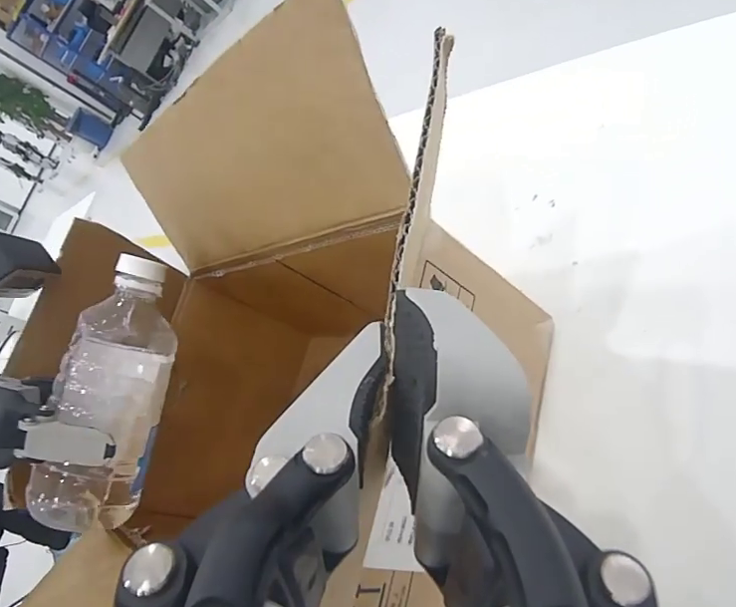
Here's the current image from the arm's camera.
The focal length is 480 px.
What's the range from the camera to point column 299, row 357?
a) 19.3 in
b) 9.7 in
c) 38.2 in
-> a) 19.3 in
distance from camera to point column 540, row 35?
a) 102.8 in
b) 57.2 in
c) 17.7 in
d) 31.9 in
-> b) 57.2 in
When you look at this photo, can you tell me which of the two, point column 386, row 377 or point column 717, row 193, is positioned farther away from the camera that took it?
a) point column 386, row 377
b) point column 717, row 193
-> b) point column 717, row 193
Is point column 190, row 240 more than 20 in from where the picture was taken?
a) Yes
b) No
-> b) No
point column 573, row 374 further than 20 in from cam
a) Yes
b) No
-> b) No
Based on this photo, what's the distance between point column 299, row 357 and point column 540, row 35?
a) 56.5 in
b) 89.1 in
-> a) 56.5 in
